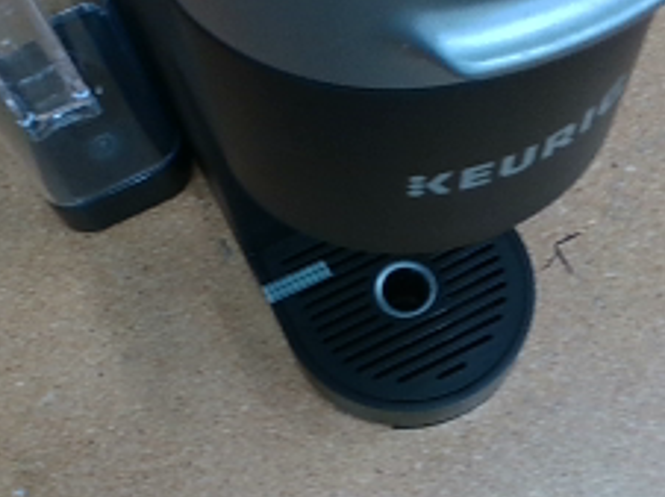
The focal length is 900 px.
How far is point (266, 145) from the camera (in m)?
0.217
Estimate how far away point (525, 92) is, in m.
0.182
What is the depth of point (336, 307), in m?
0.422
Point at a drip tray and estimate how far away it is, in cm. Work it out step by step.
Position in the image: (410, 342)
Endpoints: (287, 331), (529, 328)
Size in the image = sqrt((529 - 287)**2 + (331 - 328)**2) = 242 px
Real size ~ 11.0 cm
Distance from the camera = focal length * real size / size in the image = 900 * 11.0 / 242 = 40.9 cm
